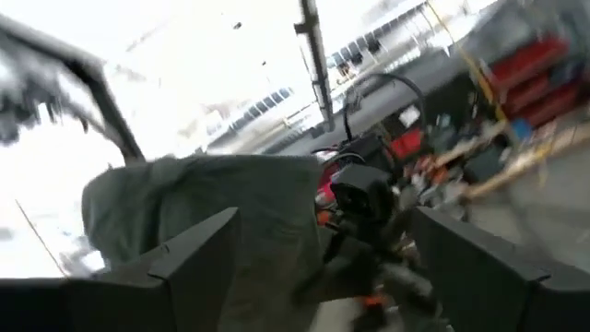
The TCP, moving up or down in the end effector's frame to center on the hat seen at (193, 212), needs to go 2.4 centimeters down.
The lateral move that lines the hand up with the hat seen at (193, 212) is 6.7 centimeters left.
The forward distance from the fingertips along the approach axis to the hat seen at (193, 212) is 4.7 centimeters.
